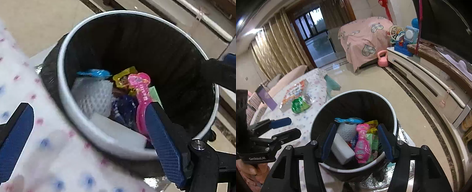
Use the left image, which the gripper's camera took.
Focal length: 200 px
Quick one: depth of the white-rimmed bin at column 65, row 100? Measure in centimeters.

Approx. 19.1 centimeters.

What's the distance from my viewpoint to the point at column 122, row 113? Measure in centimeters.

Approx. 30.3 centimeters.

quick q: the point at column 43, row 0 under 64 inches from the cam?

Yes.

